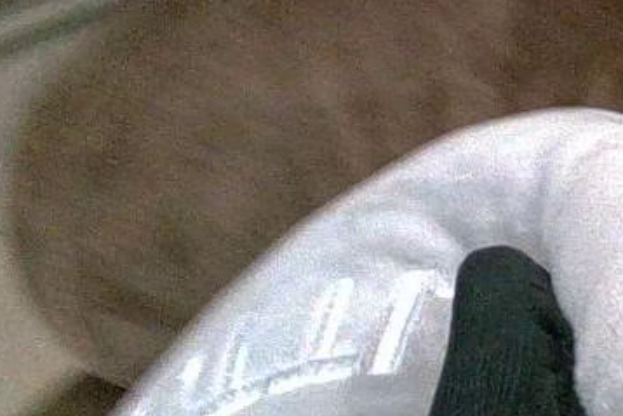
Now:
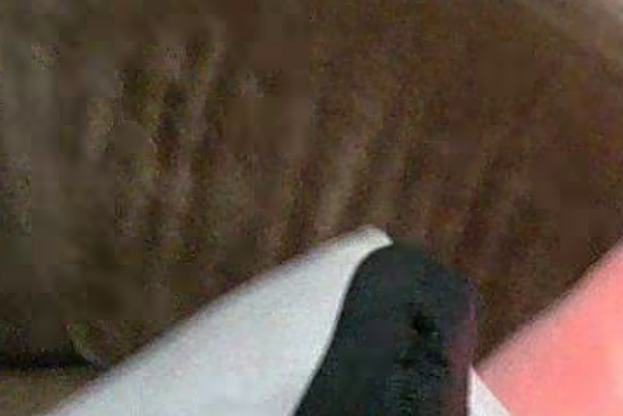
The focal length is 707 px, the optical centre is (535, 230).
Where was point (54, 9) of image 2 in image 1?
[509, 53]
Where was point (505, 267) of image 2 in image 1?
out of view
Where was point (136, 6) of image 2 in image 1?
[577, 47]
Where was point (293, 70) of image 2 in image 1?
out of view
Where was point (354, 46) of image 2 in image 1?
out of view
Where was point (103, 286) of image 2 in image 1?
hidden
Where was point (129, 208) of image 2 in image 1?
hidden
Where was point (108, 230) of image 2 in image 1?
hidden
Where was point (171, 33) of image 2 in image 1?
[605, 73]
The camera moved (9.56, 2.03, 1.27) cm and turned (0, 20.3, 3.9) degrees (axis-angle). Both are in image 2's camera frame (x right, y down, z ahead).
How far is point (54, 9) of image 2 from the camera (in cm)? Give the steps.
Same point in image 1: (509, 53)
Lens distortion: small
Corrected for the turn = (509, 53) rotated by (0, -20.3, -3.9) degrees = (230, 50)
Shift in x = 230 - 54 = 176 px
Pixels from centre = 230 - 535 = -305 px
Depth = (focal length * move right - pixels from centre * move ahead) / shift = (707 * 9.56 - (-305) * 1.27) / 176 = (6758.92 - (-387.35)) / 176 = 7146.27 / 176 = 40.6 cm
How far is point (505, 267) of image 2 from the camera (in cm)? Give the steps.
Same point in image 1: out of view, so can't triangulate
Depth by eye: about 41.2 cm
